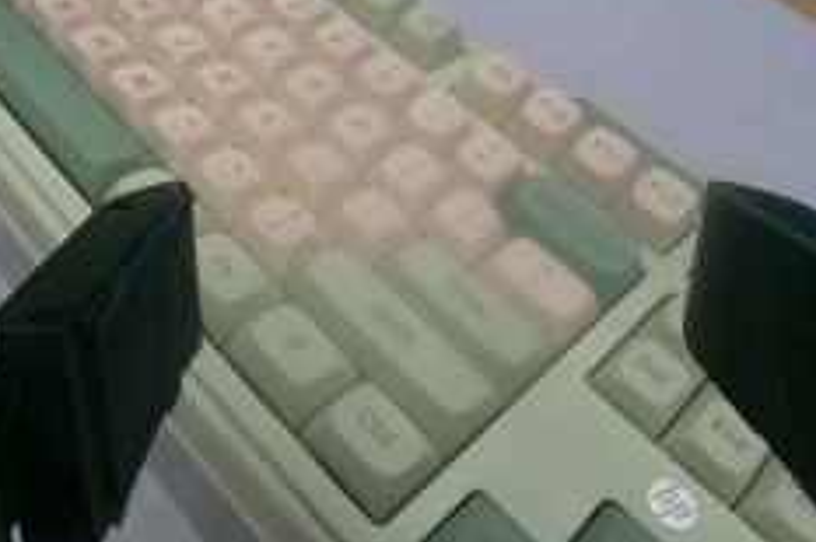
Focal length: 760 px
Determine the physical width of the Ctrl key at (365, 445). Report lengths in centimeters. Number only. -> 2.1
